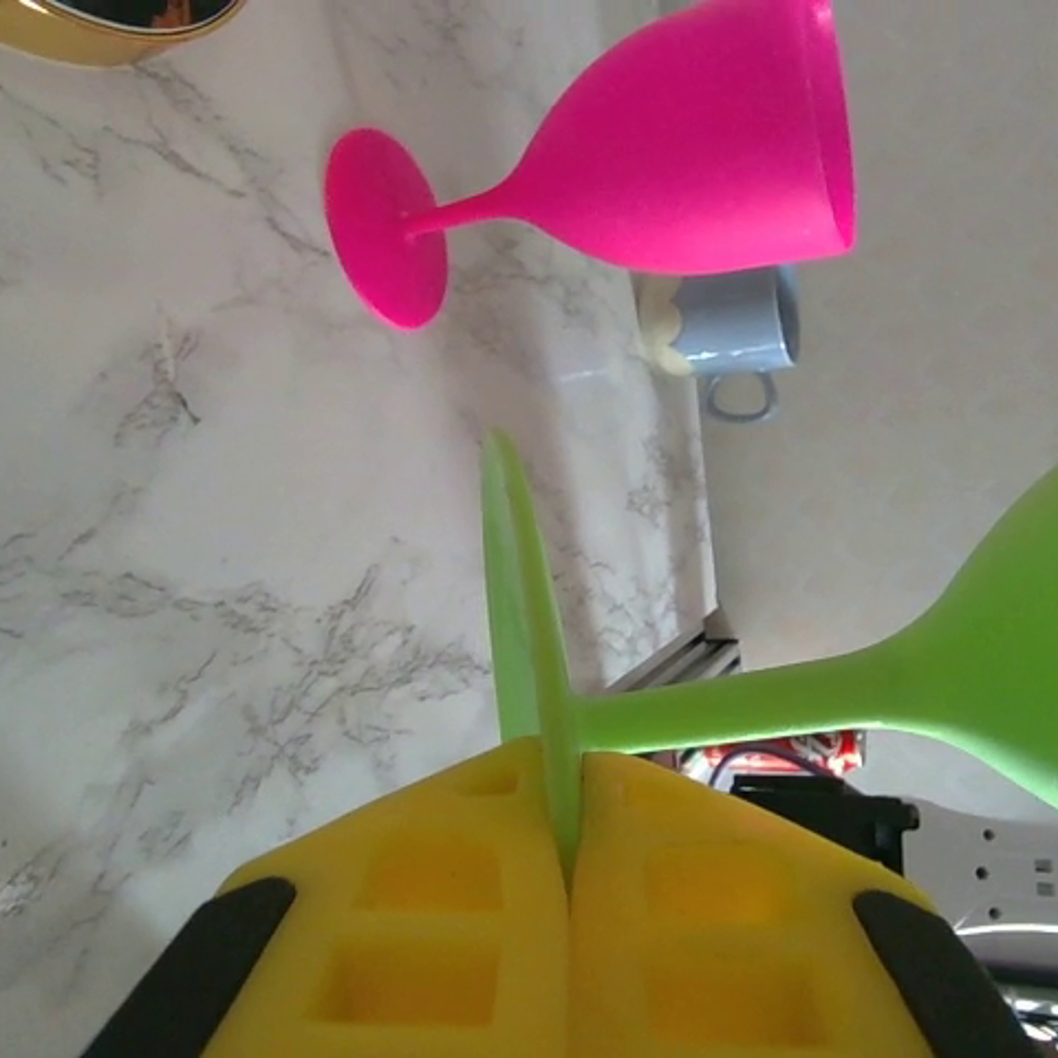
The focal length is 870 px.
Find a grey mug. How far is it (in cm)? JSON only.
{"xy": [726, 325], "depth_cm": 55.3}
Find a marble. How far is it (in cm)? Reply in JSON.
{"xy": [177, 627], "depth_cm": 23.1}
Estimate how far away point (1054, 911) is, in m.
0.393
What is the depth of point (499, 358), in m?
0.405
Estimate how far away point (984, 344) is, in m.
0.663
